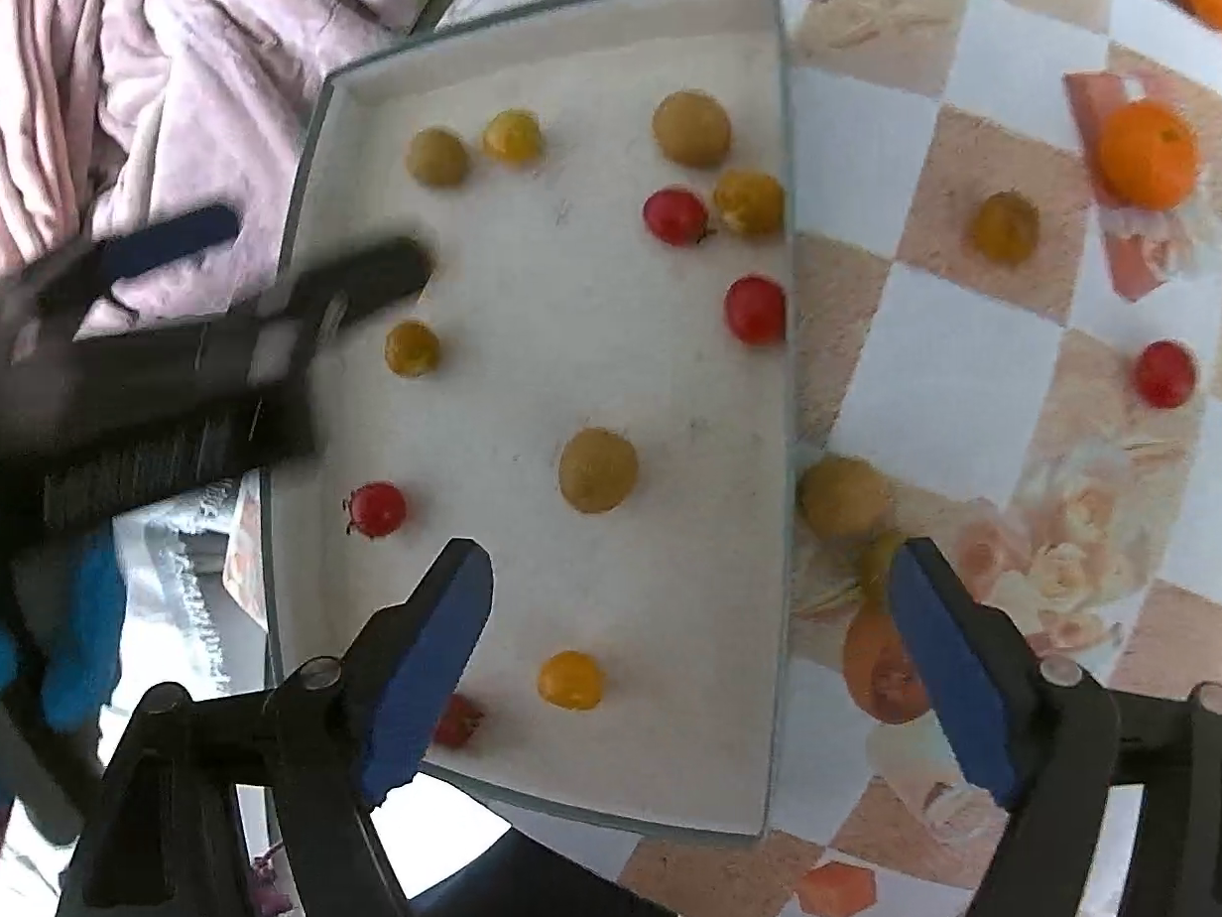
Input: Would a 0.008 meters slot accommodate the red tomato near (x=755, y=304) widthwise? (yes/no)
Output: No
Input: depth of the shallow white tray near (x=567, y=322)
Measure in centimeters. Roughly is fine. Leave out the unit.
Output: 21
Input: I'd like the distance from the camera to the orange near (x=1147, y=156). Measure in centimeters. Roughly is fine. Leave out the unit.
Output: 14
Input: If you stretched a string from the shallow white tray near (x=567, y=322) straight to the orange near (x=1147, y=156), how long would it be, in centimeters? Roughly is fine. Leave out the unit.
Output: 21
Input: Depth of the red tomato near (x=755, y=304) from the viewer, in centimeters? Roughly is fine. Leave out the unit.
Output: 18
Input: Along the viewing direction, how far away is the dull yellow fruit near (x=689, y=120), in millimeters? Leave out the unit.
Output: 188
